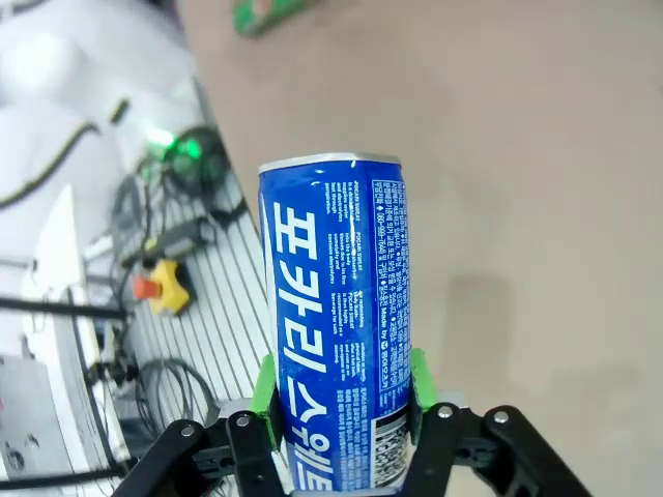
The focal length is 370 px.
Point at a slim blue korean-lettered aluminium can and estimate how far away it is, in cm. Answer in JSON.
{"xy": [333, 207], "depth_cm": 9.7}
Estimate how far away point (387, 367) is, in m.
0.107
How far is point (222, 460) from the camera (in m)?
0.094
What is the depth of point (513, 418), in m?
0.093
